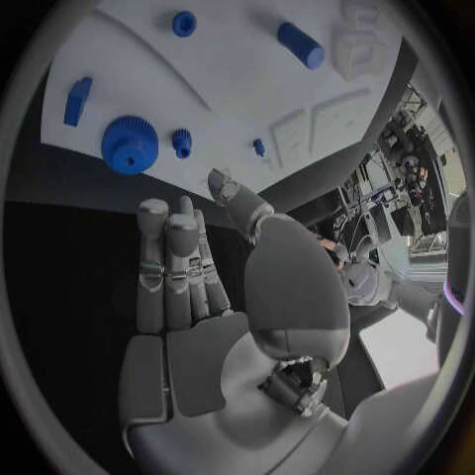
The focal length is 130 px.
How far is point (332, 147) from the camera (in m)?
0.221
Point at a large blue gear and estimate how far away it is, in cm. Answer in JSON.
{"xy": [129, 145], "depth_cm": 8.7}
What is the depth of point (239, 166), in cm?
21.7
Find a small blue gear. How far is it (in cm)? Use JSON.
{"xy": [181, 142], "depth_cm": 11.6}
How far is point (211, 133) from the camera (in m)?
0.139
